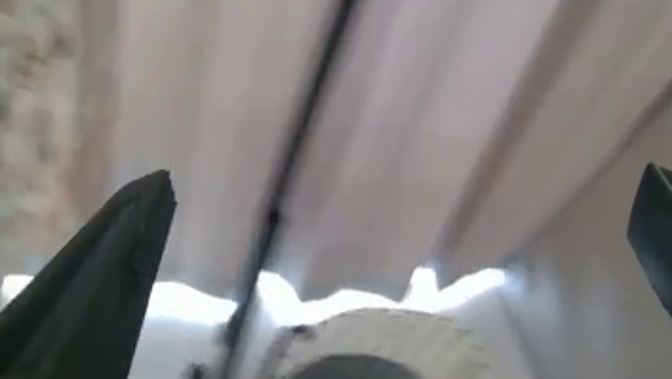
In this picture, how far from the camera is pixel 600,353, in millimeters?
Looks like 1403 mm.
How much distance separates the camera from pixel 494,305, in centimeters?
It's 165.1 cm away.
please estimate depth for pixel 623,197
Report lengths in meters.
1.384 m from the camera.
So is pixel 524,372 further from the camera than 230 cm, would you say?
No.
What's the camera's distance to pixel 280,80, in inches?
I'd say 43.7 in.
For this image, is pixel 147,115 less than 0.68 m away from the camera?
No.
